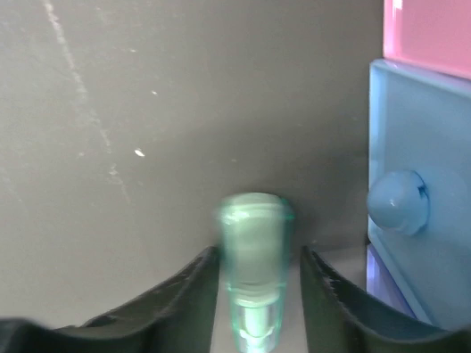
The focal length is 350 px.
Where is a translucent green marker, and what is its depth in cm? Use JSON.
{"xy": [254, 227], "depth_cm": 13.4}
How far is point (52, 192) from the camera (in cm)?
13.1
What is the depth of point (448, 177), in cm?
8.4
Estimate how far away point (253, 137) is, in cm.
12.8
